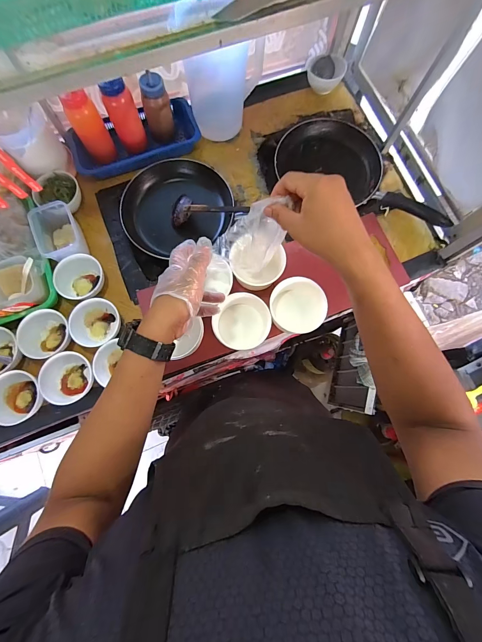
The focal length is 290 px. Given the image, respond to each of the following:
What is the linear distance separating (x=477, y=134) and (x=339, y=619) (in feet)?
2.349

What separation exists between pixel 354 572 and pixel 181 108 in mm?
849

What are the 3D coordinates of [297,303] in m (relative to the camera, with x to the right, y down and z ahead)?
(0.114, -0.036, 0.596)

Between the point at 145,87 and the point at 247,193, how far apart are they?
281 mm

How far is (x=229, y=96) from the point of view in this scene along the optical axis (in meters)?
0.639

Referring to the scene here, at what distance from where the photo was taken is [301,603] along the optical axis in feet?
0.560

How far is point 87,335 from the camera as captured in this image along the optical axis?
574mm

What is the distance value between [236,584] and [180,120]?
83.0 cm

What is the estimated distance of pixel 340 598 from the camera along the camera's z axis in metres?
0.171

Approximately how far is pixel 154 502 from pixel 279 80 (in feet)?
2.973

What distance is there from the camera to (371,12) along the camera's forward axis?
63.2 cm

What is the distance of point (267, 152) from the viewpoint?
689 mm

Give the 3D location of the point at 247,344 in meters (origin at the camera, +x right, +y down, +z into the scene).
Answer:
(0.013, 0.046, 0.572)

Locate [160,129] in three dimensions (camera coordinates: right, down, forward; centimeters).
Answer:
(-18.0, -43.2, 66.2)

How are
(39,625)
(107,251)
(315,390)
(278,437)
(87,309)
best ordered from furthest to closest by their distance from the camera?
(315,390)
(107,251)
(87,309)
(278,437)
(39,625)

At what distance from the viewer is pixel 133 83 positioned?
0.622m

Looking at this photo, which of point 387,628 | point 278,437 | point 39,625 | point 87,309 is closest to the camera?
point 387,628

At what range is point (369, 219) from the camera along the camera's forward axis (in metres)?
0.662

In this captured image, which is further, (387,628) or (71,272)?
(71,272)

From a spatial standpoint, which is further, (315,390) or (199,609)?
(315,390)

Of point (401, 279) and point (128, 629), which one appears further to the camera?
point (401, 279)

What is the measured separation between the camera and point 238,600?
6.93 inches

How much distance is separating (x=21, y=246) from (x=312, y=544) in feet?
2.249
